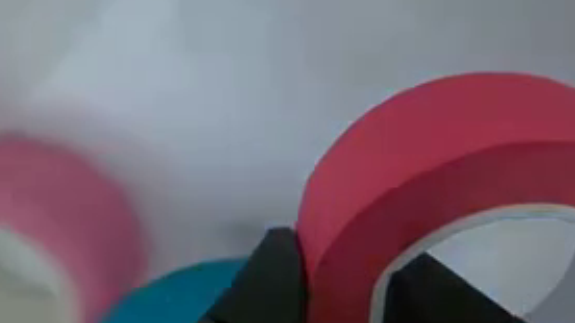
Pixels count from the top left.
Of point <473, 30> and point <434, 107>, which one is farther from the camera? It would be point <473, 30>.
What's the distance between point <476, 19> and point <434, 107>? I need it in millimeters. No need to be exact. ~60 mm
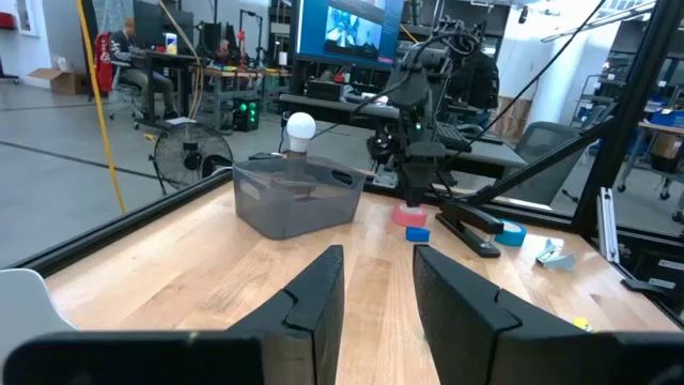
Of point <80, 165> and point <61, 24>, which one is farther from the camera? It would be point <61, 24>.
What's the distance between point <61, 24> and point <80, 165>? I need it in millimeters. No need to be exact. ~3141 mm
